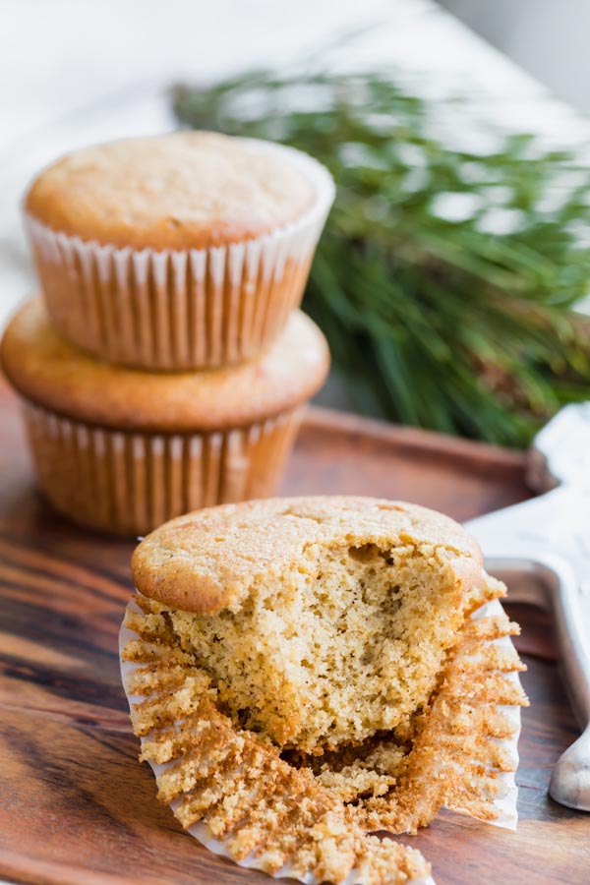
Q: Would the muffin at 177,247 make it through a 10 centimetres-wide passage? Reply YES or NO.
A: YES.
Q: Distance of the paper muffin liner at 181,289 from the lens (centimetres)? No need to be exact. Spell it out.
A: Thirty-five centimetres.
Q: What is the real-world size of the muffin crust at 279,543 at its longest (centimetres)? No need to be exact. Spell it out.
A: Six centimetres.
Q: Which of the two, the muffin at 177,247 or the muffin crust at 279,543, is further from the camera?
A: The muffin.
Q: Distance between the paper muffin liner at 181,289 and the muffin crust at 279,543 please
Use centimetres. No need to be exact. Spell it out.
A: Eight centimetres.
